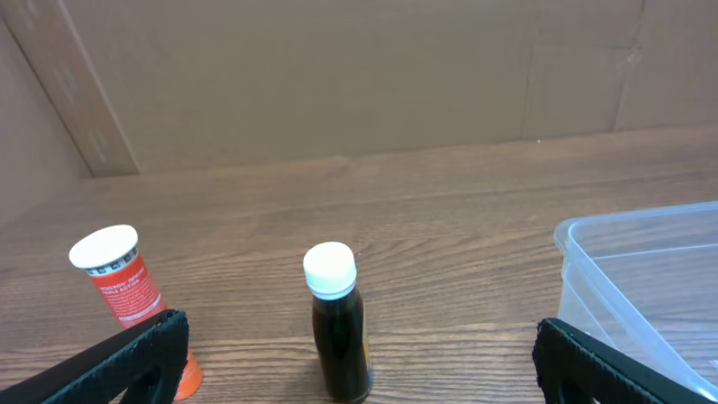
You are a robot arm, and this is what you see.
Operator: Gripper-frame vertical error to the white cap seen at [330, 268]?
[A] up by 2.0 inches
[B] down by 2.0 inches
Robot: B
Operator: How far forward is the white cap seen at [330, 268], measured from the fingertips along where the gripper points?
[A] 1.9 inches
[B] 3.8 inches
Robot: B
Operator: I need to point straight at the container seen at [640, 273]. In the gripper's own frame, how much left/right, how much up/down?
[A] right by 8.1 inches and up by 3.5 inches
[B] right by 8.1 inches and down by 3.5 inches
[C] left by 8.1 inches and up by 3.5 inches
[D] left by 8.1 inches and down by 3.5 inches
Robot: B
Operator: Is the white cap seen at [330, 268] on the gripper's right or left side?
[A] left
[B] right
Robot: A
